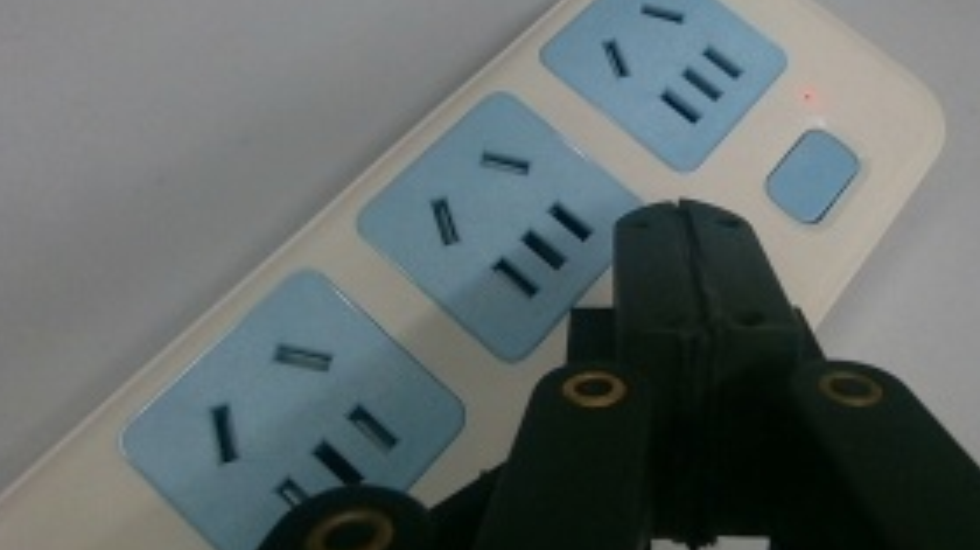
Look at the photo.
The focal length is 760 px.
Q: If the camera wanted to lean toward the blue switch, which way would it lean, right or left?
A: right
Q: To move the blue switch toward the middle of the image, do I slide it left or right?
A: left
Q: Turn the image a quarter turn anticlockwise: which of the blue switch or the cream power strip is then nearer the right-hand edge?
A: the cream power strip
